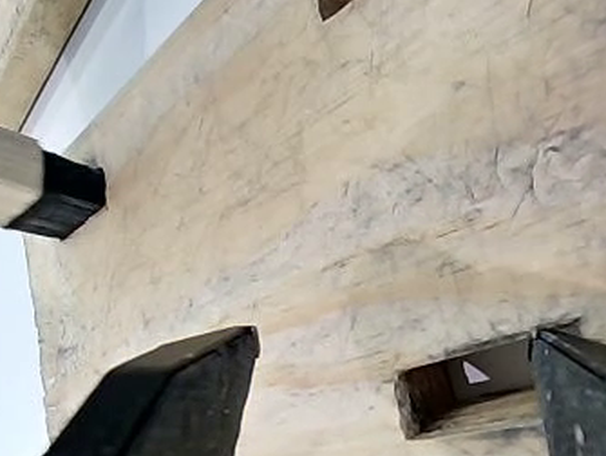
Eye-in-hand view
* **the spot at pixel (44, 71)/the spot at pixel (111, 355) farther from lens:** the spot at pixel (44, 71)
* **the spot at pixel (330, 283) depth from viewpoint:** 123 millimetres
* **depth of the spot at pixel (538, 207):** 91 millimetres
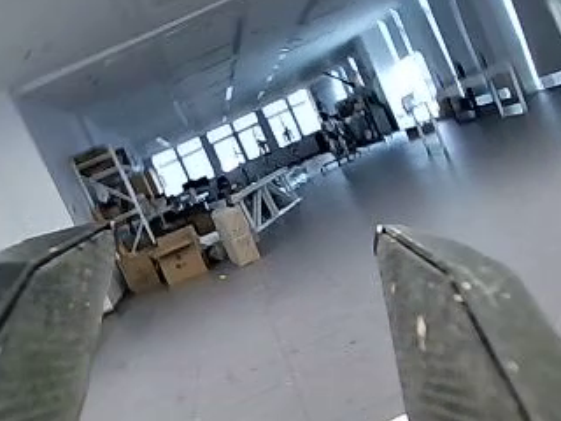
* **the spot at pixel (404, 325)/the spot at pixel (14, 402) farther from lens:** the spot at pixel (404, 325)
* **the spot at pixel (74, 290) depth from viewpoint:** 81 millimetres
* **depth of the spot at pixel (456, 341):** 69 millimetres
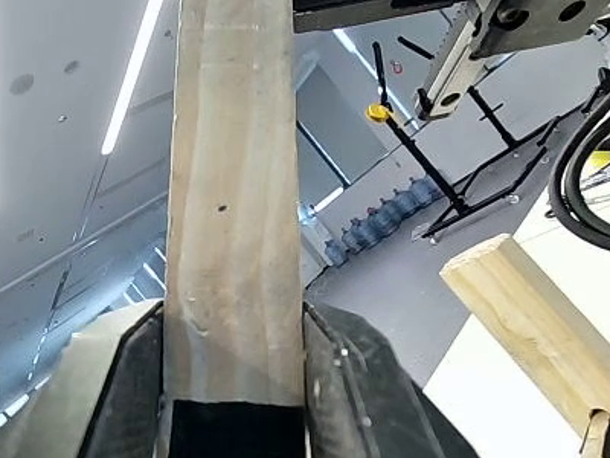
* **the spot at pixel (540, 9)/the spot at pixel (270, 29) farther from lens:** the spot at pixel (540, 9)
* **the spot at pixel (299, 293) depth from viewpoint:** 89 millimetres
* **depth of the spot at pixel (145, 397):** 71 millimetres
